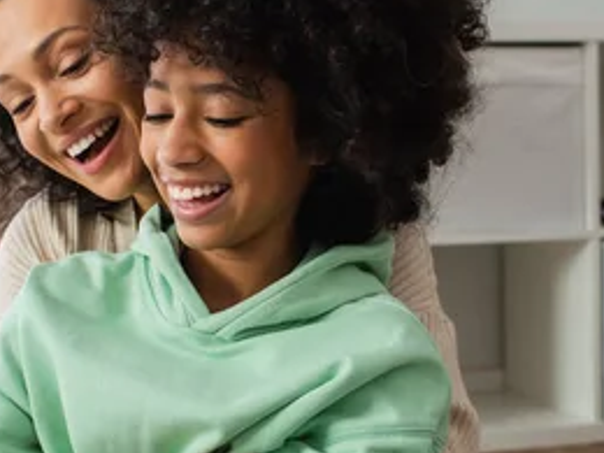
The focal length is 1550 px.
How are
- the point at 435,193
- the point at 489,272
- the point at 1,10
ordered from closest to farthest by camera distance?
the point at 1,10, the point at 435,193, the point at 489,272

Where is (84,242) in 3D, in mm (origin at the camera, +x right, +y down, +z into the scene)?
(-217, 16, 1542)

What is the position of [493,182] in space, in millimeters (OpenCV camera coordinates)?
(370, -85, 3003)

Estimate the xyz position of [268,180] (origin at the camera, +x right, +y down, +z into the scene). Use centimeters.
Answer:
(-2, -3, 108)

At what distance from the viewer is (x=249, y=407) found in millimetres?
1012

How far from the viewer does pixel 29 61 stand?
1392 millimetres

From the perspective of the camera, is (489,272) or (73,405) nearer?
(73,405)

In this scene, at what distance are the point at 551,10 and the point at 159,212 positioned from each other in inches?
93.4

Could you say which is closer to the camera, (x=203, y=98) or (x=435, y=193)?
(x=203, y=98)

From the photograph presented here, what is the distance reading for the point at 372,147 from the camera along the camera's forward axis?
1.11m

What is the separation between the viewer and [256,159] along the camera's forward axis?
3.50 ft

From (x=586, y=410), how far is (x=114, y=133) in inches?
76.4

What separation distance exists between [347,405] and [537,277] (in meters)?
2.33

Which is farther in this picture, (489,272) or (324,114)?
(489,272)

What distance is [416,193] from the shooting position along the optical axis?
4.12 ft

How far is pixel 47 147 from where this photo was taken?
1425mm

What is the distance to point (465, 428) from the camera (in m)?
1.47

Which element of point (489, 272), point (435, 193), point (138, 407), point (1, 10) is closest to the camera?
point (138, 407)

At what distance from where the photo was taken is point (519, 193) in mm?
3018

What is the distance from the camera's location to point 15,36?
4.58 feet

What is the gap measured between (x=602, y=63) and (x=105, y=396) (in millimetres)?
2648

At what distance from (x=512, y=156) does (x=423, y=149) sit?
1.85m

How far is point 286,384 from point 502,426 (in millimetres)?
2118
